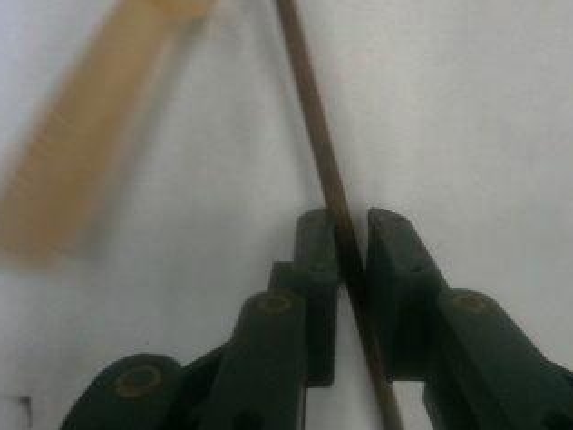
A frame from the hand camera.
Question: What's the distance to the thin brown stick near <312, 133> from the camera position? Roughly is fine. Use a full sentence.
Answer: The thin brown stick near <312, 133> is at a depth of 4 in.

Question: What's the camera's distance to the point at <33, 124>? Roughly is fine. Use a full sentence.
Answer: The point at <33, 124> has a depth from the camera of 4 in.

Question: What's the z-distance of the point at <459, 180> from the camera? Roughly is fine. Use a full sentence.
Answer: The point at <459, 180> appears at a camera distance of 4 in.

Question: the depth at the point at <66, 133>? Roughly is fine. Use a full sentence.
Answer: From the lens, the point at <66, 133> is about 4 in away.

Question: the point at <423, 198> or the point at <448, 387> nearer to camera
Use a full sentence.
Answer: Of the point at <448, 387> and the point at <423, 198>, the one nearer the lens is the point at <448, 387>.

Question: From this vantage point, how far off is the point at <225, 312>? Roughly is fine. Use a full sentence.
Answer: Relative to the camera, the point at <225, 312> sits at a depth of 4 in.

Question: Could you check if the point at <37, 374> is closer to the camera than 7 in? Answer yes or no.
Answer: Yes.

